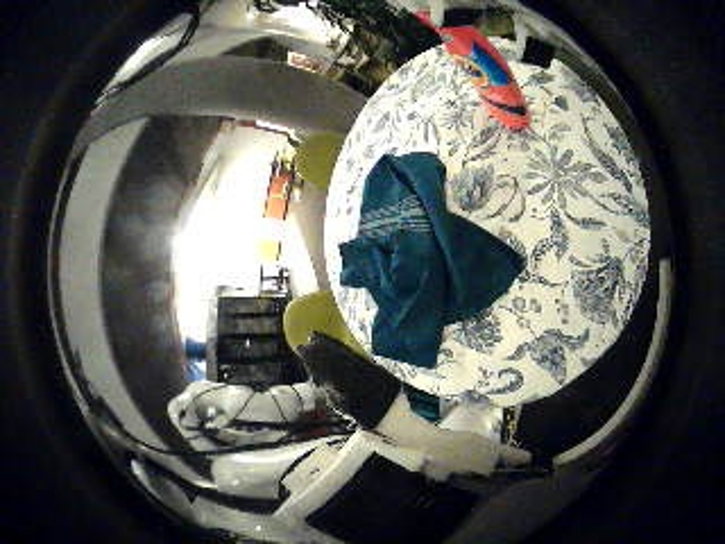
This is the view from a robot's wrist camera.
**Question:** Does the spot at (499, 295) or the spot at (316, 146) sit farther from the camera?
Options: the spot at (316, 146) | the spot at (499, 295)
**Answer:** the spot at (316, 146)

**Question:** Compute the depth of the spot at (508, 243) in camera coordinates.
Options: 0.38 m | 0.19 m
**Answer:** 0.19 m

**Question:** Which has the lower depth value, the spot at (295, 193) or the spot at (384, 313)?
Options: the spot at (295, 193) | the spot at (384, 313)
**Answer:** the spot at (384, 313)

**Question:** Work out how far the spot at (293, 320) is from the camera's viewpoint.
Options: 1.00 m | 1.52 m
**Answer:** 1.00 m

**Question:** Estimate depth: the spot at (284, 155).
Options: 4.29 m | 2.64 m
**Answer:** 4.29 m

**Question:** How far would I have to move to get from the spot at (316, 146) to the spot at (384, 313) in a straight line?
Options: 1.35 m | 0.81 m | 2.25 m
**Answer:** 1.35 m

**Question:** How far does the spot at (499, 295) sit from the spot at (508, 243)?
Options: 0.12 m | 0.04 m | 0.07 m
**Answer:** 0.07 m

